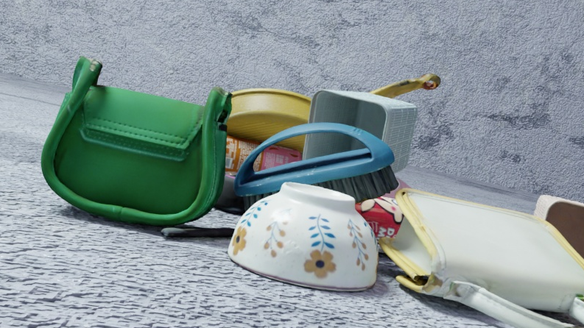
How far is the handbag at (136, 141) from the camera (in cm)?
53.2
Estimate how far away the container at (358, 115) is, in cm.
75.5
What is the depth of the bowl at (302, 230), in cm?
50.7
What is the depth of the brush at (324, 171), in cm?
56.9
